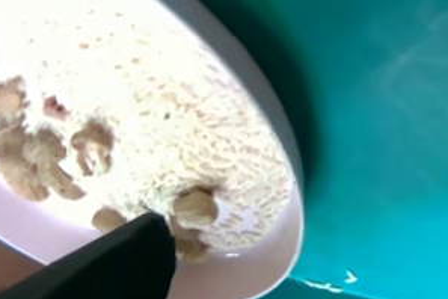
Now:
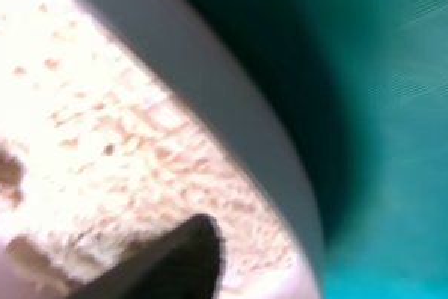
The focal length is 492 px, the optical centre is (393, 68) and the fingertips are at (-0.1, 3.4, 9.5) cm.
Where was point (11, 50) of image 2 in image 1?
[113, 54]
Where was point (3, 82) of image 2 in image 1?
[107, 76]
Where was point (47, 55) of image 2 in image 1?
[133, 55]
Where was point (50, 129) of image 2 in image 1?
[133, 105]
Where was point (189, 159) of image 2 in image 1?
[216, 117]
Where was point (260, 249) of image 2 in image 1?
[266, 185]
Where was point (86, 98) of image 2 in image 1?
[155, 81]
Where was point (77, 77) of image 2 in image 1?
[150, 67]
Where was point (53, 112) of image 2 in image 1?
[135, 93]
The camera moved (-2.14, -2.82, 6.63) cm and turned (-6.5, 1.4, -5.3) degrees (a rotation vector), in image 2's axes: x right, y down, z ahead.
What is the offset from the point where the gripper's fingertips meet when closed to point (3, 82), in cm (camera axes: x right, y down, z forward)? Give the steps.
In image 1: (107, 76)
Lens distortion: small
Corrected for the turn = (107, 76) rotated by (6.5, -1.4, 5.3) degrees = (91, -8)
Disparity in y = -8 − 82 = -90 px
Pixels from centre = -8 − 68 = -76 px
Depth = (focal length × move down − pixels from centre × move ahead) ÷ disparity = (492 × (-2.82) − (-76) × 6.63) ÷ (-90) = (-1387.44 − (-503.88)) ÷ (-90) = -883.56 ÷ (-90) = 9.8 cm
Right of the camera = (x − centre x) × depth ÷ focal length = (3 − 393) × 9.8 ÷ 492 = -7.8 cm
Down from the camera = (y − centre y) × depth ÷ focal length = (82 − 68) × 9.8 ÷ 492 = 0.3 cm
From the fingertips = (right, down, depth) − fingertips = (-7.8, 0.3, 9.8) − (-0.1, 3.4, 9.5) = (-7.7, -3.1, 0.3) cm
Between the fingers? no
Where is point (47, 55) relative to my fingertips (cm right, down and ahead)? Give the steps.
In image 1: (133, 55)
Lens distortion: small
Corrected for the turn = (133, 55) rotated by (6.5, -1.4, 5.3) degrees = (119, -27)
Disparity in y = -27 − 55 = -82 px
Pixels from centre = -27 − 68 = -95 px
Depth = (focal length × move down − pixels from centre × move ahead) ÷ disparity = (492 × (-2.82) − (-95) × 6.63) ÷ (-82) = (-1387.44 − (-629.85)) ÷ (-82) = -757.59 ÷ (-82) = 9.2 cm
Right of the camera = (x − centre x) × depth ÷ focal length = (47 − 393) × 9.2 ÷ 492 = -6.5 cm
Down from the camera = (y − centre y) × depth ÷ focal length = (55 − 68) × 9.2 ÷ 492 = -0.2 cm
From the fingertips = (right, down, depth) − fingertips = (-6.5, -0.2, 9.2) − (-0.1, 3.4, 9.5) = (-6.4, -3.6, -0.3) cm
Between the fingers? no
